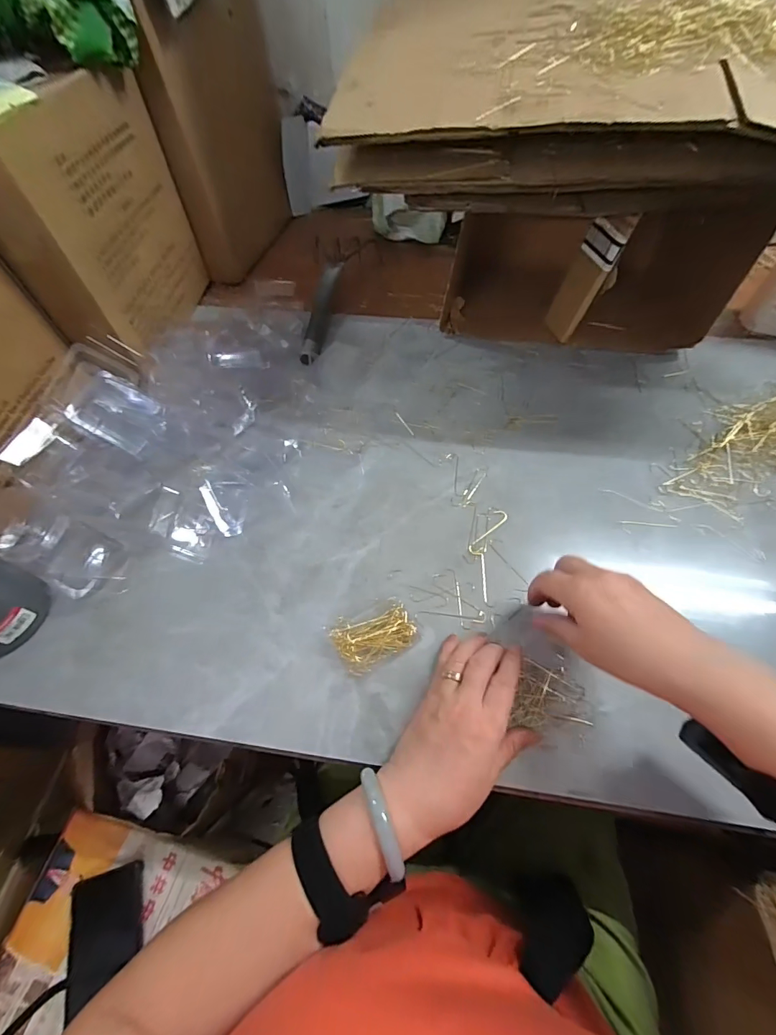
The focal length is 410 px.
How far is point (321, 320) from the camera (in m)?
0.602
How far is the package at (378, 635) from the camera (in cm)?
37.8
